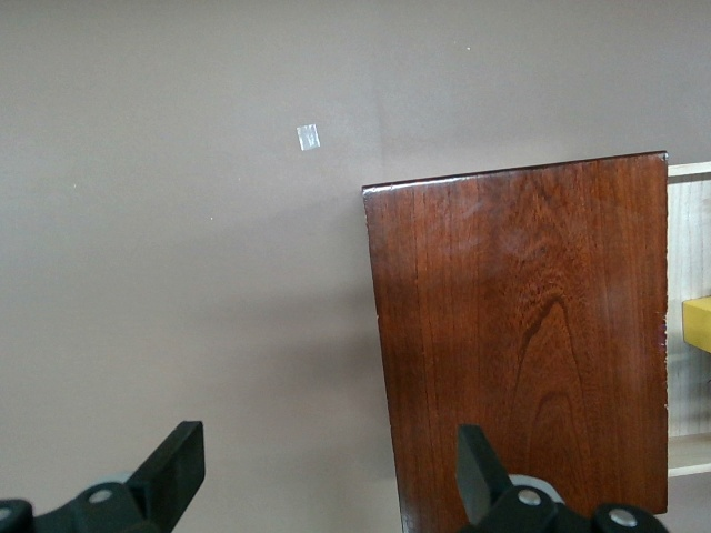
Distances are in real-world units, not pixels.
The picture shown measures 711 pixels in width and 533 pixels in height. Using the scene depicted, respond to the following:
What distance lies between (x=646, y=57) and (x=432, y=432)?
0.530m

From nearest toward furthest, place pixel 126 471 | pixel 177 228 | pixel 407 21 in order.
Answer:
pixel 407 21 → pixel 177 228 → pixel 126 471

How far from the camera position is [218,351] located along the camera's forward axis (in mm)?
598

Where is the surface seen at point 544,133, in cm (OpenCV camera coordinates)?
(24.0, -17.7, 55.2)

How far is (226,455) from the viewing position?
2.046 feet

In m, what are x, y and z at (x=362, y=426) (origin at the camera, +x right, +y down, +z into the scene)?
(0.005, 0.224, 0.617)

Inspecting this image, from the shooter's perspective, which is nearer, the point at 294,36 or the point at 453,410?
the point at 453,410

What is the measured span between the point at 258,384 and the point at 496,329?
1.197 ft

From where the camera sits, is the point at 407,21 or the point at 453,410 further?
the point at 407,21

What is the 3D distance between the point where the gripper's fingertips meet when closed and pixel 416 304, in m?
0.219

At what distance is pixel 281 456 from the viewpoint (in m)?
0.625

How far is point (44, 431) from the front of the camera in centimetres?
61.7

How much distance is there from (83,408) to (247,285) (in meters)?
0.302

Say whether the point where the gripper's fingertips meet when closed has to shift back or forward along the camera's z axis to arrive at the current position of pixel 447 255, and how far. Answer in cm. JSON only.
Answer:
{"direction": "forward", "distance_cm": 20.2}

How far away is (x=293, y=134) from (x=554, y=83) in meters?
0.338

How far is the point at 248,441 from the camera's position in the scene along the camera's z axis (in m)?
0.620

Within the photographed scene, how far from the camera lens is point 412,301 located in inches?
14.66

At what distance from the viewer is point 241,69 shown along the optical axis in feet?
1.759

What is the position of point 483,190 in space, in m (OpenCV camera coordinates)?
(0.104, -0.067, 0.357)

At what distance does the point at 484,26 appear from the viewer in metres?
0.530

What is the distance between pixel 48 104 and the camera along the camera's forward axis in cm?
54.2

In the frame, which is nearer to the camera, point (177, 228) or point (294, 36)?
point (294, 36)

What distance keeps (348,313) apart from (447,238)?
0.258 metres

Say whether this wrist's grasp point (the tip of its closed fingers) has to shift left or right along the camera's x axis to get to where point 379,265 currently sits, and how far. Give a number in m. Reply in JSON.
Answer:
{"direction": "right", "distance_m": 0.028}

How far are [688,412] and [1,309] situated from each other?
0.885 m

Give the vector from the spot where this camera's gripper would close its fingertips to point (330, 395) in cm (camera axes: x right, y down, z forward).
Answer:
(-3.0, 11.4, 44.5)

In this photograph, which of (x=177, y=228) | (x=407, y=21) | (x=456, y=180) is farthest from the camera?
(x=177, y=228)
